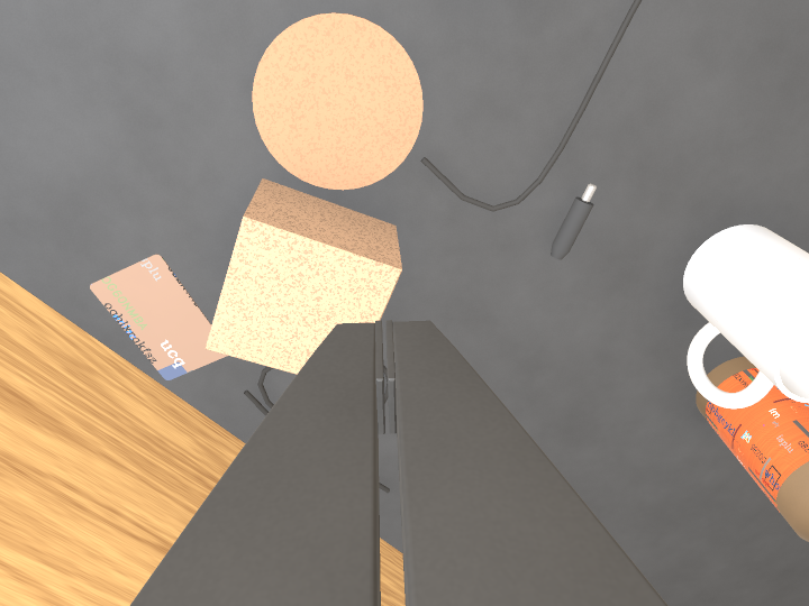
<question>Is the card located at (158, 315) left or right of the robot hand?</question>
<answer>left</answer>
<question>Lateral offset, tool tip to the plug located at (572, 223)?</question>
<answer>right: 12.1 cm</answer>
<question>From the wrist camera, does the mug located at (752, 311) show up left or right of the gripper?</question>
<answer>right</answer>
